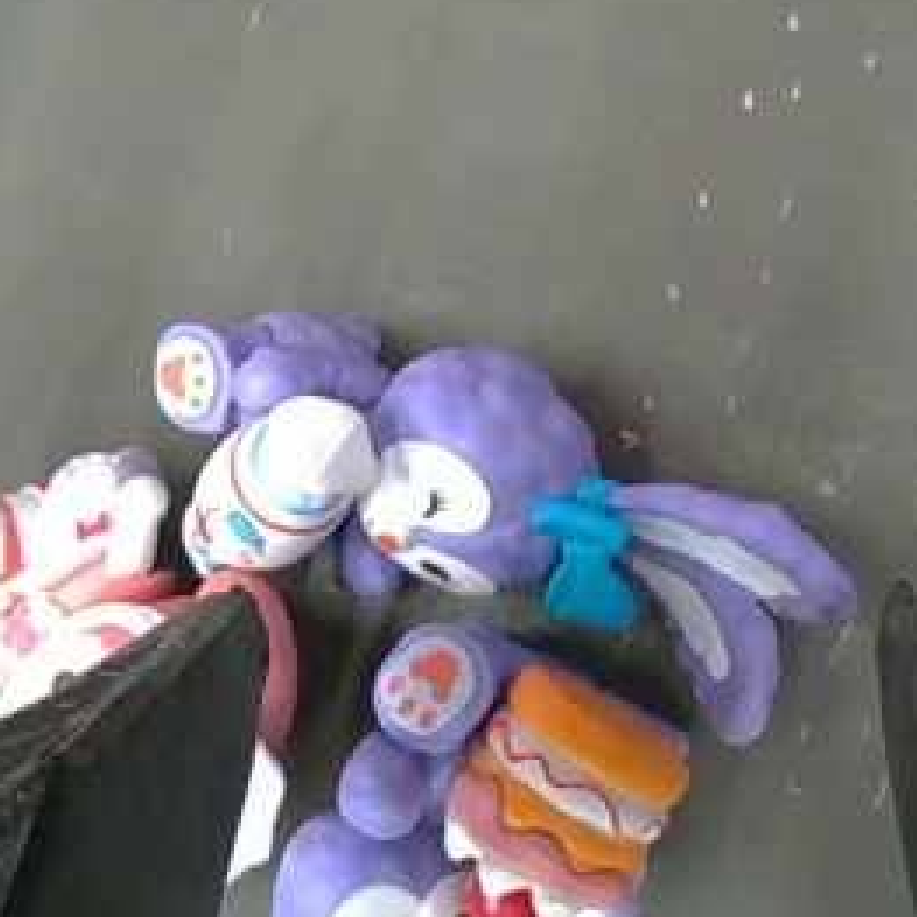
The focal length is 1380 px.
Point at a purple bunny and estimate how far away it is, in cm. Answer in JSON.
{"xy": [491, 502], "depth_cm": 16.9}
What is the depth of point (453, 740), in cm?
16.3
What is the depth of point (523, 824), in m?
0.15
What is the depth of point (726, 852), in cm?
18.7
